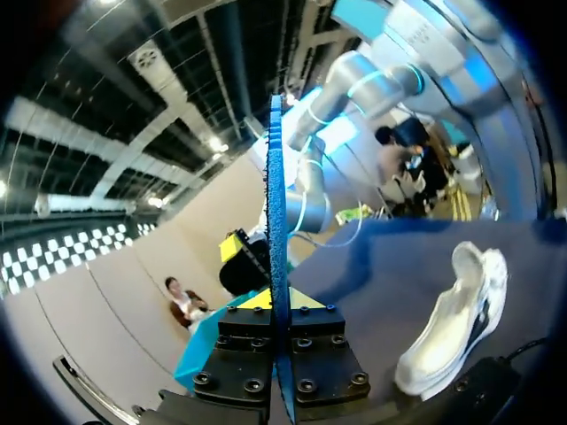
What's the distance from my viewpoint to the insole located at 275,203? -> 0.3 feet
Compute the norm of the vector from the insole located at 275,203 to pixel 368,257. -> 2.1 feet
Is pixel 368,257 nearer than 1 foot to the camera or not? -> no
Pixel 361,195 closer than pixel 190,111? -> yes
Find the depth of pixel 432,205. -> 5.5 feet
